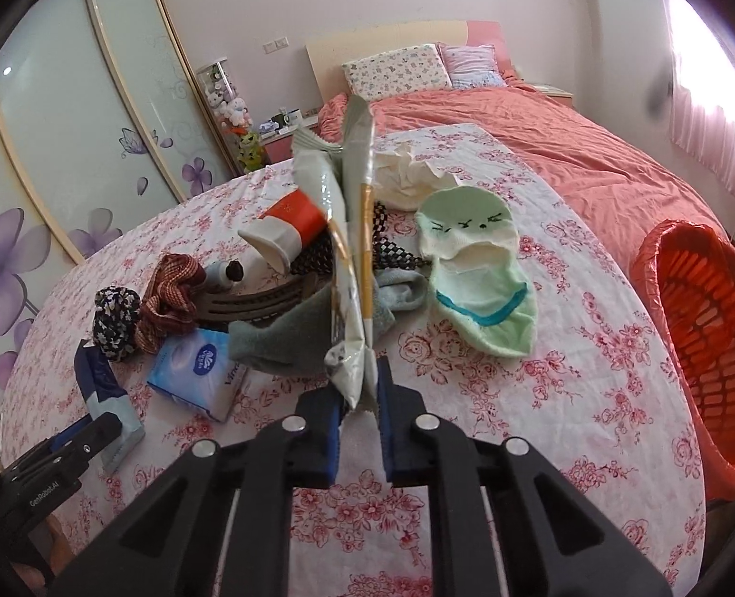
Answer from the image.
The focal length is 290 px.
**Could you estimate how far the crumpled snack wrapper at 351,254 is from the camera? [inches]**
4.0 inches

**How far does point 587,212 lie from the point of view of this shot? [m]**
0.523 meters

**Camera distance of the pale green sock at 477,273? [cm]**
16.9 centimeters

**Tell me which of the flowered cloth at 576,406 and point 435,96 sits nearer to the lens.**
the flowered cloth at 576,406

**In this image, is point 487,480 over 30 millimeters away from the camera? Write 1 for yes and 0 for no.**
1

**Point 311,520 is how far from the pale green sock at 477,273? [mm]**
162 millimeters

